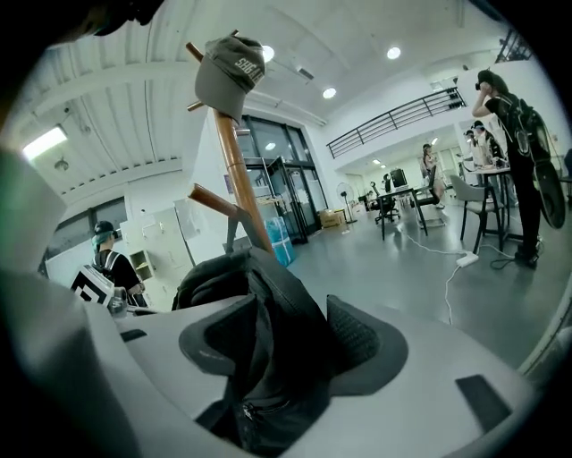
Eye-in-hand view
Range to point <325, 292>? Use metres. Number only. -> 1.31
From this vantage point, how far off is point <374, 243>? Use metres. Number only. -> 2.07
Let me know the depth of point <308, 109>. Use metres. Number only. -> 4.42
What's the distance to point <308, 234> from the camera position? Use metres. Number only. -> 4.24
